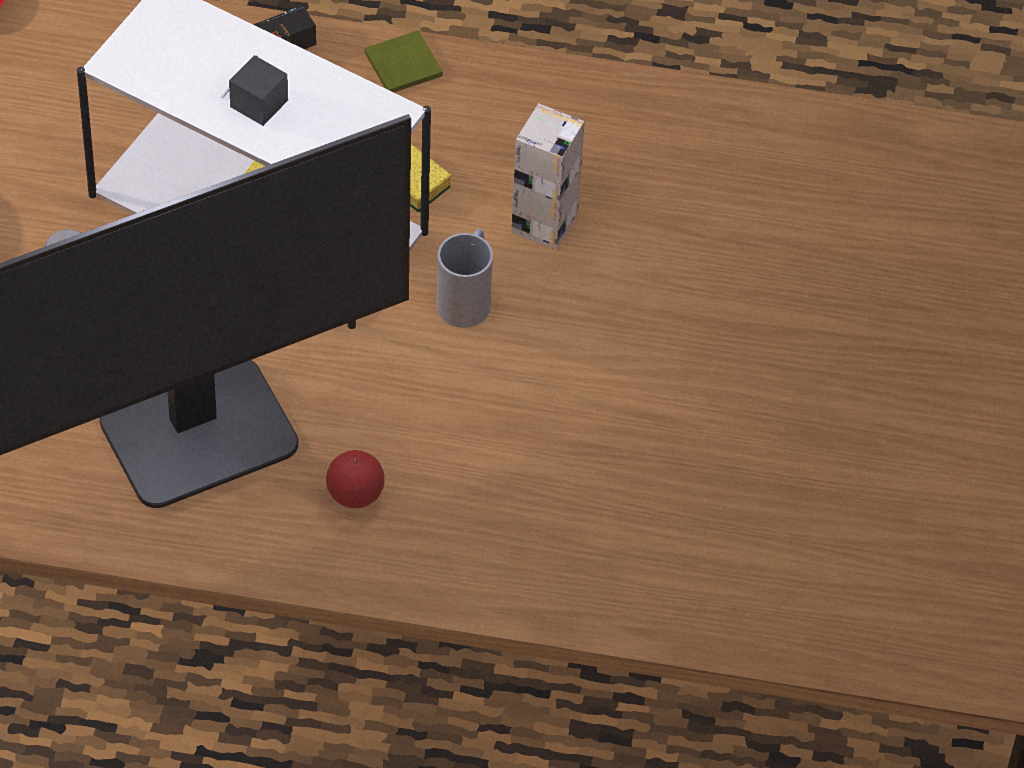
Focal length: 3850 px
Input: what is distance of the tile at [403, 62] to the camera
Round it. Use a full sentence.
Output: The distance between the lens and the tile at [403, 62] is 17 feet.
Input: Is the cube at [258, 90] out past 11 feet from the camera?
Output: Yes.
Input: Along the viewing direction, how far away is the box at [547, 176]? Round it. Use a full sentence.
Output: Relative to the camera, the box at [547, 176] sits at a depth of 16 feet.
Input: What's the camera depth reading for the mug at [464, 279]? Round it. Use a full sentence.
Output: The distance between the camera and the mug at [464, 279] comes out to 16 feet.
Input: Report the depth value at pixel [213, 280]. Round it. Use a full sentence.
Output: Looking through the camera, pixel [213, 280] is about 15 feet away.
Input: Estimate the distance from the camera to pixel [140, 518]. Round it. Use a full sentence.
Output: Pixel [140, 518] sits 16 feet from the camera.
